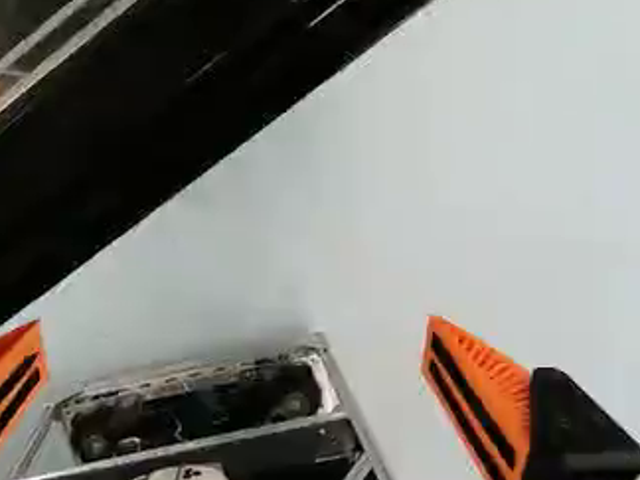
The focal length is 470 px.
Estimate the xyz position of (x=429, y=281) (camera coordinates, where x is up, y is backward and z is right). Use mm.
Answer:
(-84, -1026, 217)

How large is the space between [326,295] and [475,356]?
2.733 feet

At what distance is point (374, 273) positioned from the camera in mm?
999

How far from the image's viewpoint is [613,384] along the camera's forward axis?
1.163 meters

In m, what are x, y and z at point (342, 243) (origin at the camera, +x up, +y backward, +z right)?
(-0.008, -0.969, 0.041)

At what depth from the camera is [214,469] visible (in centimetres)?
61.6

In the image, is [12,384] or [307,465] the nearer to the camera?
[12,384]

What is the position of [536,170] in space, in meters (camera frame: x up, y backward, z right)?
(0.136, -1.008, 0.412)

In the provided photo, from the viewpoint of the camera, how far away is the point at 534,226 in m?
1.036

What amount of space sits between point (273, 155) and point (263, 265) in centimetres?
22.1

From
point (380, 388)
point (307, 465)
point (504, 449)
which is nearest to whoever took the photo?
point (504, 449)

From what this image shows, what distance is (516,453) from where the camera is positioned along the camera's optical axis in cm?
13.4

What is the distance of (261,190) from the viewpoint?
911 mm

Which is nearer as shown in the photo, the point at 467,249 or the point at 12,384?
the point at 12,384

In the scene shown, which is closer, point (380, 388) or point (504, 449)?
point (504, 449)

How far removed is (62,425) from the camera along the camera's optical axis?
0.859m

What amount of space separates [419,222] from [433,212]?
32 millimetres

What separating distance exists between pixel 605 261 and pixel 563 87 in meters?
0.369

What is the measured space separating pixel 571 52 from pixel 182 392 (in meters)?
0.977

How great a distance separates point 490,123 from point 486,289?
33.5 cm

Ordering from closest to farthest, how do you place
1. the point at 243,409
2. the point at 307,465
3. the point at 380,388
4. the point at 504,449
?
the point at 504,449 < the point at 307,465 < the point at 243,409 < the point at 380,388

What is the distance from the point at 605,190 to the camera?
3.430 ft

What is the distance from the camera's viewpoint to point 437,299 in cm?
103.9
